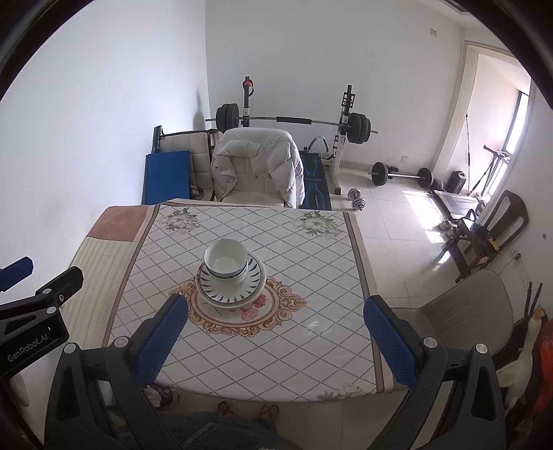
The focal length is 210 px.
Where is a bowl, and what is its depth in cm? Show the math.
Location: (225, 257)
Edges: (204, 256), (246, 261)
Size in pixels = √((246 − 204)² + (261 − 256)²) = 42 px
Actual size ≈ 11.6 cm
Depth = focal length × actual size ÷ size in pixels = 210 × 11.6 ÷ 42 = 58.0 cm
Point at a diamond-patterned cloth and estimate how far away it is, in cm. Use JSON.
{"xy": [317, 355], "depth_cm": 48.7}
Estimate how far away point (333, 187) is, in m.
2.220
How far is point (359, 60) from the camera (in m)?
1.544
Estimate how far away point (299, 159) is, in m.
1.243
